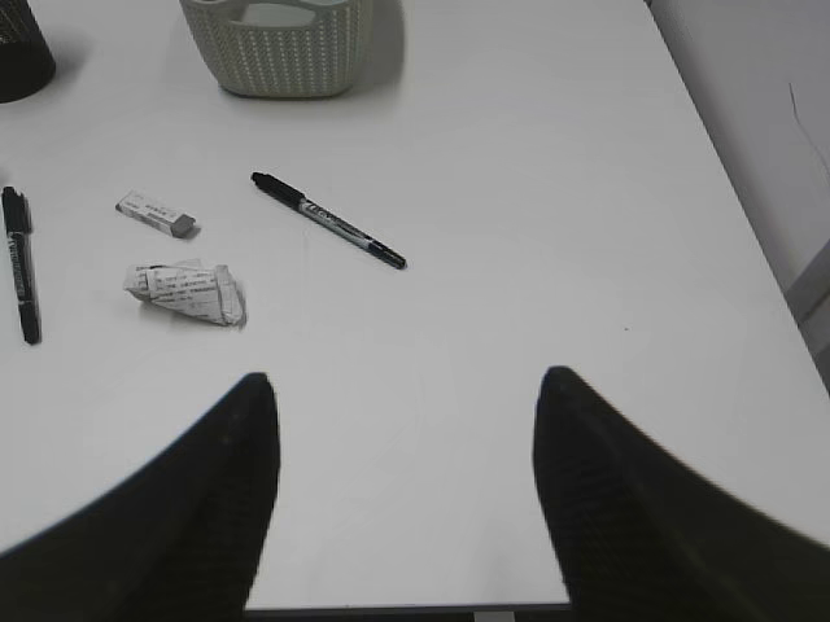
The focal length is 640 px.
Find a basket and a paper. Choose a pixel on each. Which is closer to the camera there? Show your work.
Basket: pixel (266, 48), depth ≈ 48.7 cm
Paper: pixel (200, 292), depth ≈ 38.6 cm
Compare the depths: 38.6 < 48.7
Closer: paper
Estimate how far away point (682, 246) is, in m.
0.459
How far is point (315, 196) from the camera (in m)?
0.476
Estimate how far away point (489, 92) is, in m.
0.560
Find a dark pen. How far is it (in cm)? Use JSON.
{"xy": [269, 184], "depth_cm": 47.0}
